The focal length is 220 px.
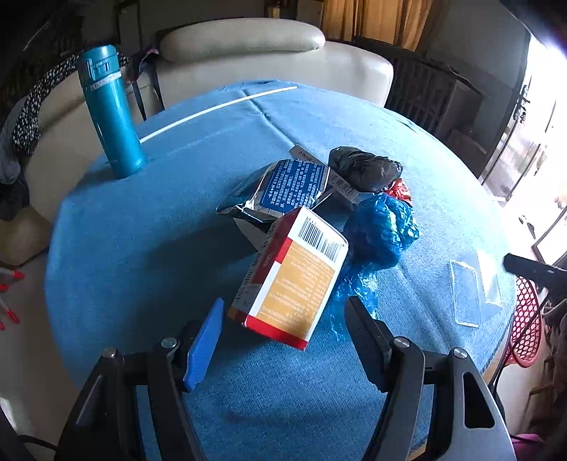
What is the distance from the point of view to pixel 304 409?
0.417 ft

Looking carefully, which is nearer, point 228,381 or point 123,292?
point 228,381

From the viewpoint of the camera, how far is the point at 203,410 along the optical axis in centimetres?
12.1

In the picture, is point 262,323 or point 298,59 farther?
point 298,59

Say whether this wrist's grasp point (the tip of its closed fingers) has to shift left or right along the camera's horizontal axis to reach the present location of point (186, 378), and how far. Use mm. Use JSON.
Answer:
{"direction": "left", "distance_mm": 33}

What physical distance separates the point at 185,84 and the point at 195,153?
413 millimetres

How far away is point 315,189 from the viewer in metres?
0.180

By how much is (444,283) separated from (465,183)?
300mm

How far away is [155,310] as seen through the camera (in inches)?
6.50

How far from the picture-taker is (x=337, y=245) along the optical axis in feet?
0.474

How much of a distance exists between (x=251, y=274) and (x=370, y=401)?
140 mm

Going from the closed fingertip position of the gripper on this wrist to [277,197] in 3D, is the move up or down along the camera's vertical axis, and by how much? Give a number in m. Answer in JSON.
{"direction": "up", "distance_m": 0.072}

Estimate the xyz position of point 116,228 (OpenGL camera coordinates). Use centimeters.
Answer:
(-21.0, 1.8, -21.4)

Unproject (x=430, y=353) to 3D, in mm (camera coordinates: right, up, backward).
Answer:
(62, -47, -67)

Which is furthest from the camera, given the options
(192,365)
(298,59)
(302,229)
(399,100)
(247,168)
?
(399,100)

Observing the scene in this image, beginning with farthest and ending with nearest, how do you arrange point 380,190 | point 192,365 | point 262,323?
point 380,190 > point 262,323 > point 192,365

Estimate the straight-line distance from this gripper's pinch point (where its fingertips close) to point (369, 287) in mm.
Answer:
76

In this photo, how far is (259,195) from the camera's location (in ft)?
0.574

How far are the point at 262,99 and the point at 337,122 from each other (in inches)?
8.43

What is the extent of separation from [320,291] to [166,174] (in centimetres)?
27.6

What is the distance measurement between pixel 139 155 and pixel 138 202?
0.107 metres

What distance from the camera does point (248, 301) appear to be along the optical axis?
11.4cm

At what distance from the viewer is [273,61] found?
51.4cm

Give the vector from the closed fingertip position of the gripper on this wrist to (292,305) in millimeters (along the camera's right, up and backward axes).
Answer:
(6, -1, 9)

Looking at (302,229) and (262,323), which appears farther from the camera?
(302,229)

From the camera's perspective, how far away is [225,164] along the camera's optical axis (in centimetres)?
29.0

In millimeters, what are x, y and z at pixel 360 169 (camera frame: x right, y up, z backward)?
(77, 74, -199)
